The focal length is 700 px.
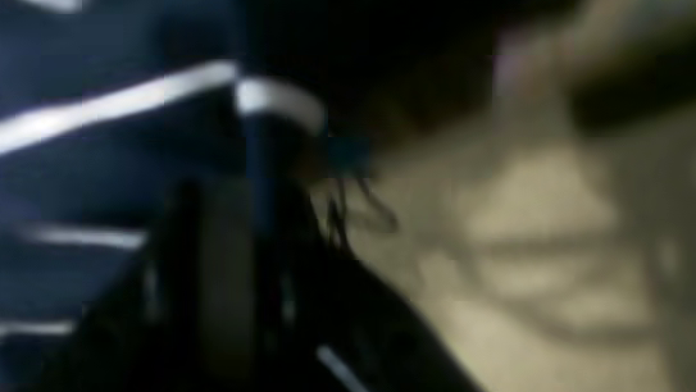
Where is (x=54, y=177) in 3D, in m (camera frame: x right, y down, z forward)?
(-0.064, -0.004, 0.147)

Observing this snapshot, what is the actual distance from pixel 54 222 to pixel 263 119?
68 mm

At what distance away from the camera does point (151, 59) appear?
0.142 meters

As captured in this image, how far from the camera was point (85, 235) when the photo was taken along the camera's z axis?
0.491 ft

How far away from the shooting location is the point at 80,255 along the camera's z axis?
0.151 metres

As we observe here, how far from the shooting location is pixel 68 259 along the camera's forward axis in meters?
0.152

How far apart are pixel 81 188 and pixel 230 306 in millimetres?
72

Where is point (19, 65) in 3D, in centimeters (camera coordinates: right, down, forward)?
(-7.0, -2.8, 14.5)

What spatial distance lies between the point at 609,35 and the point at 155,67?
8.6 cm

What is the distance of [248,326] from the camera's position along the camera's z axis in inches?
3.54

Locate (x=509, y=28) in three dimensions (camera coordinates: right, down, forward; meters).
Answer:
(0.028, -0.030, 0.137)

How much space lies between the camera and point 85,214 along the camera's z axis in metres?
0.148

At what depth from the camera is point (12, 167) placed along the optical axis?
0.486 ft

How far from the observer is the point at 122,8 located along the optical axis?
14.0cm

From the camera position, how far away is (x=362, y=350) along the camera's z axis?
0.258ft

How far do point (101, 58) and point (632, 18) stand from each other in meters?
0.101
